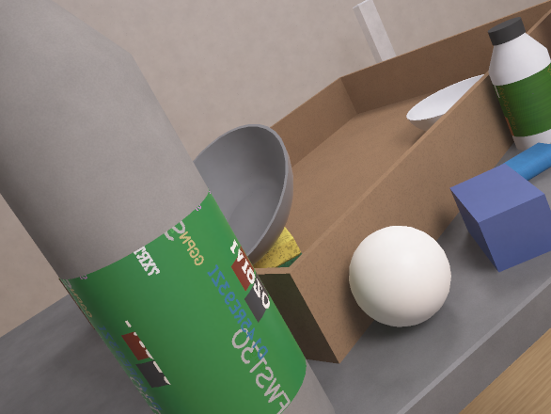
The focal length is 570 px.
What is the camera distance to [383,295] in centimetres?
35.1

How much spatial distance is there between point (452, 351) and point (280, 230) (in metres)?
0.21

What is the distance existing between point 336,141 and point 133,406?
0.57 meters

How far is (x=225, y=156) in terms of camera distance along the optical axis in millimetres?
601

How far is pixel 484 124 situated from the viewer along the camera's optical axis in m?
0.54

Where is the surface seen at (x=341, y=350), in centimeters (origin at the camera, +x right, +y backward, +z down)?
(4.5, -38.5, 9.7)

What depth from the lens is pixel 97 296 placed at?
268 mm

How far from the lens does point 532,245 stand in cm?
38.0

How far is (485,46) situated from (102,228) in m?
0.72

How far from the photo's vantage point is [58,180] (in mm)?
247

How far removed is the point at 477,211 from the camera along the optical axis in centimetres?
39.1

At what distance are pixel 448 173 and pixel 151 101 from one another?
30.3 cm

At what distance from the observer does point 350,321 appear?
1.289 ft

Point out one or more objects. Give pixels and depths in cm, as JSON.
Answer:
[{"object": "block", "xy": [507, 216], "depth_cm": 37.4}, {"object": "ball", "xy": [400, 276], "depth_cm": 34.6}, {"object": "plug", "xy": [538, 158], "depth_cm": 48.2}]

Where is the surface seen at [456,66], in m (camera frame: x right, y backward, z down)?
(0.274, -0.862, -0.213)
